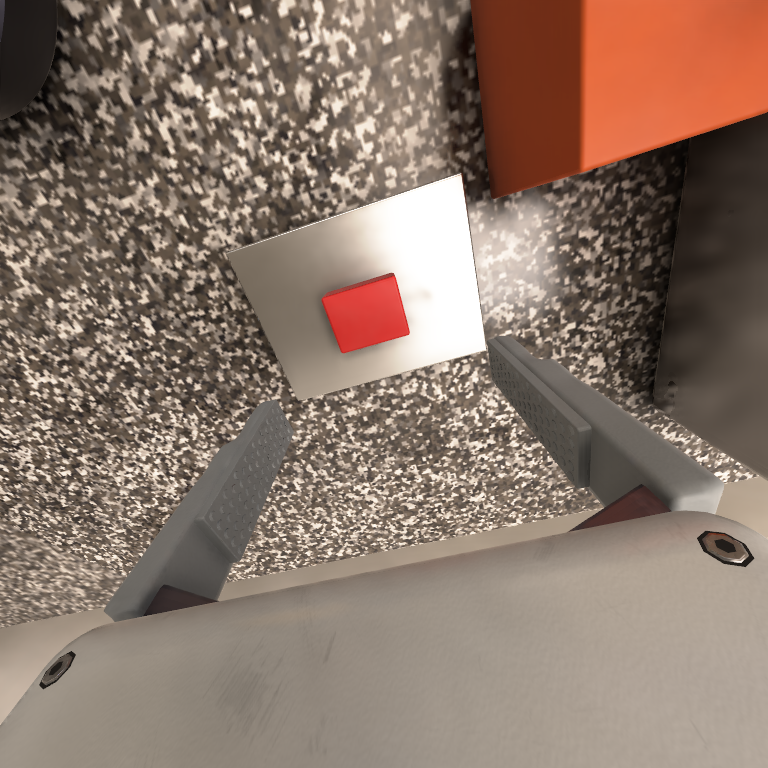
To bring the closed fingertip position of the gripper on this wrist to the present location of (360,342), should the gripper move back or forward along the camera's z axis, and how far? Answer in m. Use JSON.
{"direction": "forward", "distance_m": 0.055}

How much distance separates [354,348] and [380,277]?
0.164 ft

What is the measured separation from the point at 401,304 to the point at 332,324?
0.047m

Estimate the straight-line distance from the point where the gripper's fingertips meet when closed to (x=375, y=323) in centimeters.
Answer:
6.6

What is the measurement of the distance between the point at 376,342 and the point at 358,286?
0.125 feet

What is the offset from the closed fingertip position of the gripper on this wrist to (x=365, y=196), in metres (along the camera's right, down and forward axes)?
(-0.012, -0.128, 0.051)

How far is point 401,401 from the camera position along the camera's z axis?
27.0 centimetres

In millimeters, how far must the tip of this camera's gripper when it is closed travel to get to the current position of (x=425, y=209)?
122

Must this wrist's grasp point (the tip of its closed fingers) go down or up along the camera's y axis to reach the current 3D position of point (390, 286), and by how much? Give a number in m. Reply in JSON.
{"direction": "up", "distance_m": 0.064}

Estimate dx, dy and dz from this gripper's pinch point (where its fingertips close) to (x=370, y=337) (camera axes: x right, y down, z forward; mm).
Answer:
(-9, -34, 54)

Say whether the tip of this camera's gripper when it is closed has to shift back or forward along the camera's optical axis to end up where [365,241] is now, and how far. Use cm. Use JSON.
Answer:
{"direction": "forward", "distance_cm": 4.7}

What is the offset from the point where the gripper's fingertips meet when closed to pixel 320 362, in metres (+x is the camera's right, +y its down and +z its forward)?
(-0.050, -0.020, 0.085)

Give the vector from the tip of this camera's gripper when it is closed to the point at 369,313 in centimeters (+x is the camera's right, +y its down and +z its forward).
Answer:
(-0.9, -4.9, 4.6)

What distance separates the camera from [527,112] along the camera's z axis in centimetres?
13.3

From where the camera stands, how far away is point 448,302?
0.212m

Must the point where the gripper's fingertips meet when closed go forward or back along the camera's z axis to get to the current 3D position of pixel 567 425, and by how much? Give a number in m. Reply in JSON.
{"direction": "back", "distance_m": 0.068}

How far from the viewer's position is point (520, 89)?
133mm

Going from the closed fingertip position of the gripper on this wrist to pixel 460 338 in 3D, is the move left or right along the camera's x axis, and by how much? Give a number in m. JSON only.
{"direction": "right", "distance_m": 0.059}

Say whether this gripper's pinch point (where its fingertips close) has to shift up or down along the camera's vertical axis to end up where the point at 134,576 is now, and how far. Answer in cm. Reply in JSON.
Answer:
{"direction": "down", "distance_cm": 4.5}

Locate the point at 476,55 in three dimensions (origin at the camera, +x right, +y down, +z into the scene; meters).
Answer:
(0.052, -0.184, 0.165)
